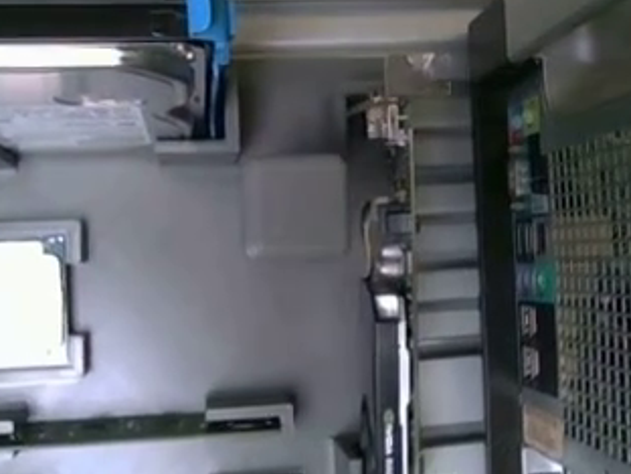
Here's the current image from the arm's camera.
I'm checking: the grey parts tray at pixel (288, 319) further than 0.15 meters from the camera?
yes
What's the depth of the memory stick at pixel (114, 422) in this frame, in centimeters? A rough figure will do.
33 centimeters
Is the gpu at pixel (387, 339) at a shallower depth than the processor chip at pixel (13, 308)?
yes
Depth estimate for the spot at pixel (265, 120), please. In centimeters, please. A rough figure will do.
35 centimeters
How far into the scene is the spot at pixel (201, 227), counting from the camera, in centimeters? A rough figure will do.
35 centimeters
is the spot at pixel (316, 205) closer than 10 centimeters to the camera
no
